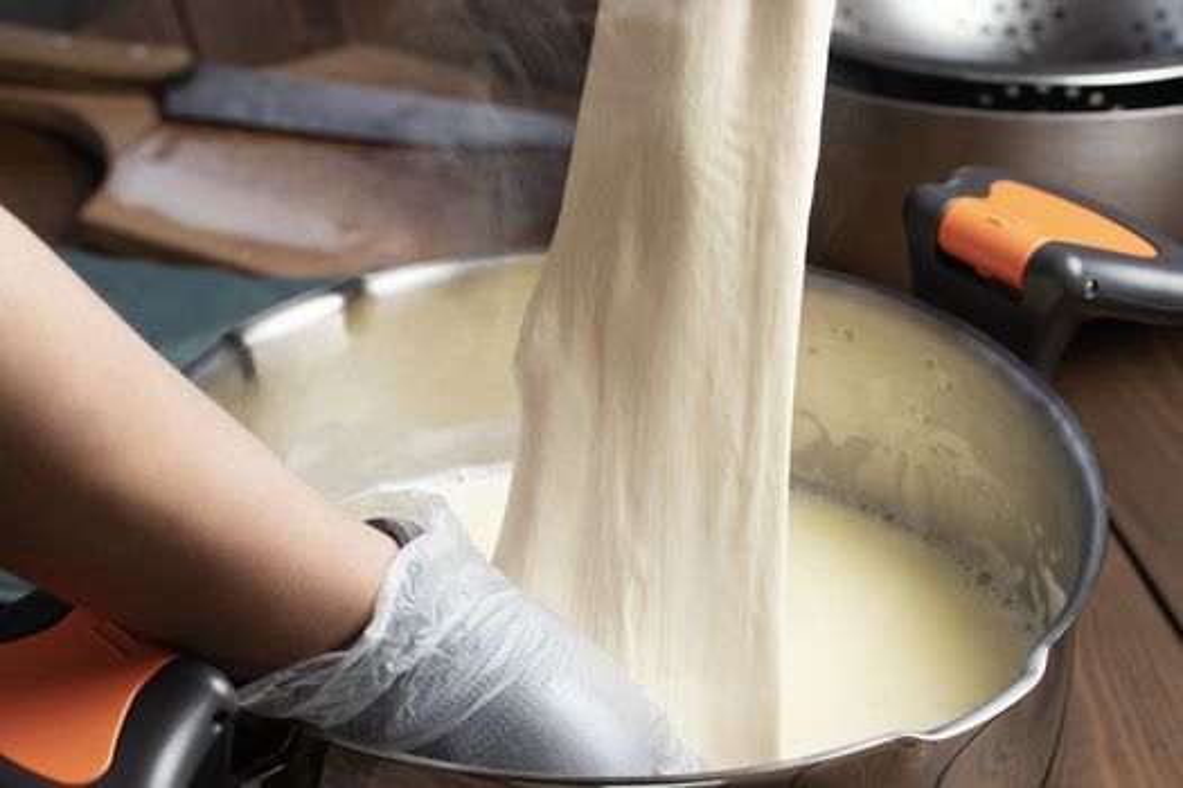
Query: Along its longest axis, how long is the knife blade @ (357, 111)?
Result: 18.0 centimetres
